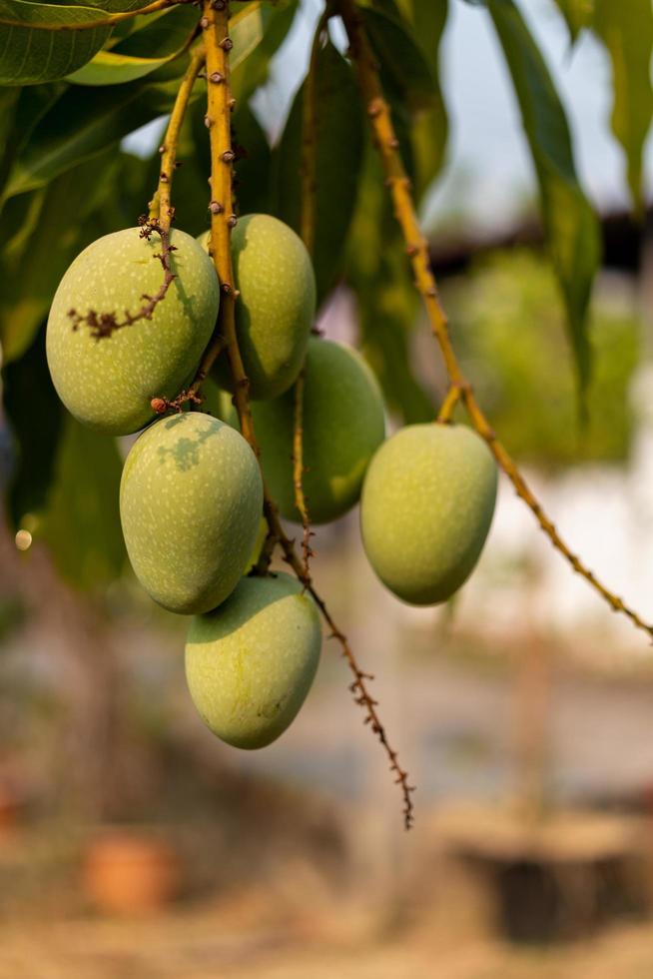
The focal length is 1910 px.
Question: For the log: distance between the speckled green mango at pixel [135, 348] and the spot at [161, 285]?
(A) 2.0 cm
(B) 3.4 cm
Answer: B

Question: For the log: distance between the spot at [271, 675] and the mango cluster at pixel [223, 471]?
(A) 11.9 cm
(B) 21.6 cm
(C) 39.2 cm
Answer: A

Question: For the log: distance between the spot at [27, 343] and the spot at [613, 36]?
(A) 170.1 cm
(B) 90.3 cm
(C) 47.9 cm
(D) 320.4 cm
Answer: C

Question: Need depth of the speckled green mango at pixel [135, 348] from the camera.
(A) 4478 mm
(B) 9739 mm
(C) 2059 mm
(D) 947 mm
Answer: D

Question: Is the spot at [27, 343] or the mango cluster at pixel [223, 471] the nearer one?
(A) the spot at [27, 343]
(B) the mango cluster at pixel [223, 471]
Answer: B

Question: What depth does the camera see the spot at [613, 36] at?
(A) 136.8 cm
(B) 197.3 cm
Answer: A

